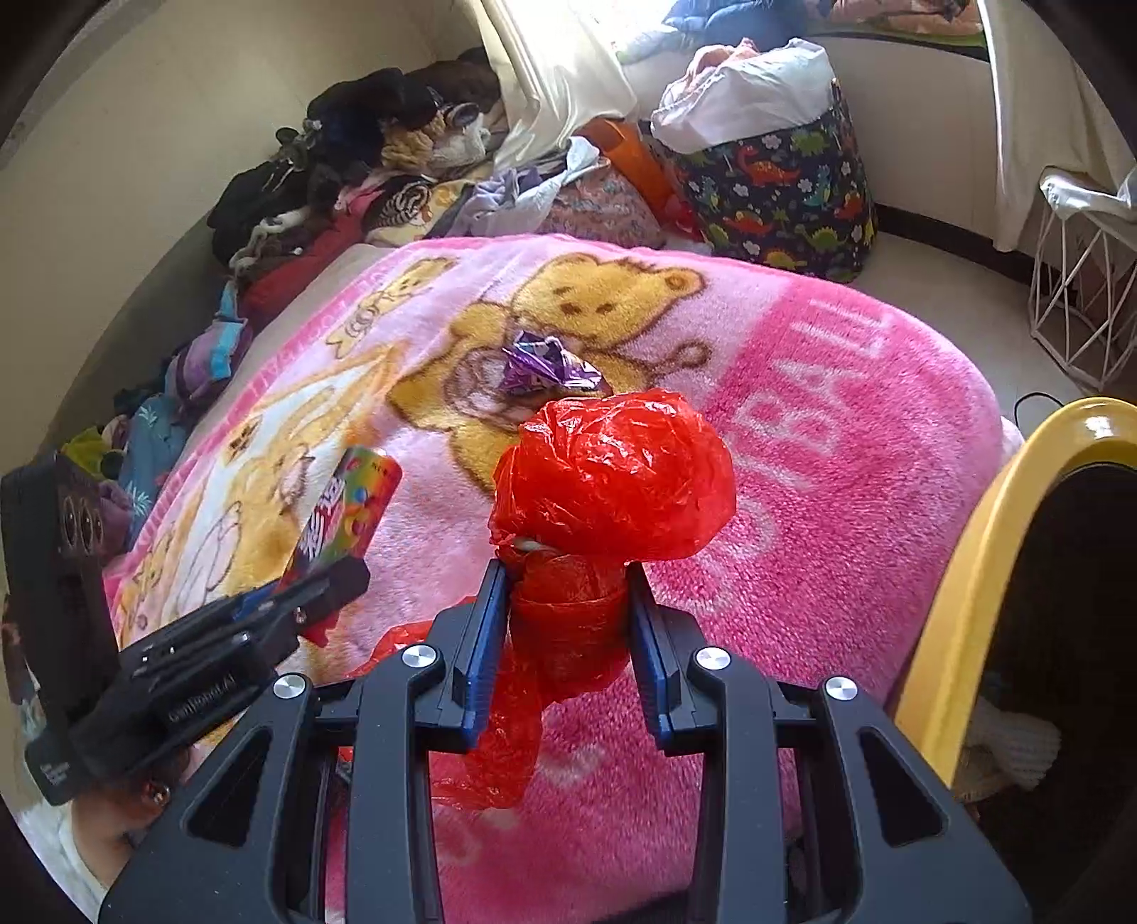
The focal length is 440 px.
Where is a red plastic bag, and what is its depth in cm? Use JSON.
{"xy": [622, 476], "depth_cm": 9.8}
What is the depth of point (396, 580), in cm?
21.5
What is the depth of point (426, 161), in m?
1.25
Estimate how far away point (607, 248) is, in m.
0.35
